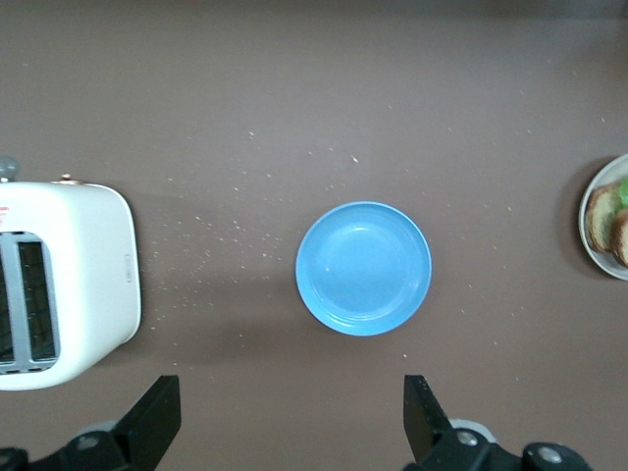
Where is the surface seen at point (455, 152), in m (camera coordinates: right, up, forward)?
(0.206, 0.130, 0.565)

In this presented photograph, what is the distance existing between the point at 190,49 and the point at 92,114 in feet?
0.541

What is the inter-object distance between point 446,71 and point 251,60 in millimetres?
283

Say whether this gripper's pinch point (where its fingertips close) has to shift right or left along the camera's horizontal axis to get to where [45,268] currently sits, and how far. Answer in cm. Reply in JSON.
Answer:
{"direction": "left", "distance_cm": 27.1}

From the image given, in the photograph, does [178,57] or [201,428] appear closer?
[178,57]

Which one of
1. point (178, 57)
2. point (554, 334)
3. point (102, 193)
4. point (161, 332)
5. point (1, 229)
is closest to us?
point (1, 229)

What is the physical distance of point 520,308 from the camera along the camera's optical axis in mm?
596

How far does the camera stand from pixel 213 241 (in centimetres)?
55.7

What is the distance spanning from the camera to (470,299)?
0.589 metres

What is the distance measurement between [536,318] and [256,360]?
44.4 cm

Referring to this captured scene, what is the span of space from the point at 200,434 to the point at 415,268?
417 millimetres

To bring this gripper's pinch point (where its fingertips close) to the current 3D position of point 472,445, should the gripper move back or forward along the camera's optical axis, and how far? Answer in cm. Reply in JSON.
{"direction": "back", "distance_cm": 6.5}

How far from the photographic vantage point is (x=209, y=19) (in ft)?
1.724

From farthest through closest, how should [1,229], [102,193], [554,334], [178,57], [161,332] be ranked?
[554,334]
[161,332]
[178,57]
[102,193]
[1,229]

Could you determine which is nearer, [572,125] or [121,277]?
[121,277]

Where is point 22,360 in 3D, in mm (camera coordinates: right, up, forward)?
(-313, -128, 399)

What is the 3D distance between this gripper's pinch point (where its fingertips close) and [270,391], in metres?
0.458

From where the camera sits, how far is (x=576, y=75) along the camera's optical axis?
56.4 cm

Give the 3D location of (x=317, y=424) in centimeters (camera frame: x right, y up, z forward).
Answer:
(0.0, -29.0, 59.5)

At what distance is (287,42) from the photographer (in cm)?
53.6

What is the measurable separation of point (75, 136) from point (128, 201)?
0.374ft

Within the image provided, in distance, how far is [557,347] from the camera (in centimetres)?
60.6

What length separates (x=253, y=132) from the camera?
1.789 feet

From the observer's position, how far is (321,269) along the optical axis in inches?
22.20

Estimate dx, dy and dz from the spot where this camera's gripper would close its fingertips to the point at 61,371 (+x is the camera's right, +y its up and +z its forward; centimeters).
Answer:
(-26.1, -7.7, 23.4)

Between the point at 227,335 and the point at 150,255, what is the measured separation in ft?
0.533

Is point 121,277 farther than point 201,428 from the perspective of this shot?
No
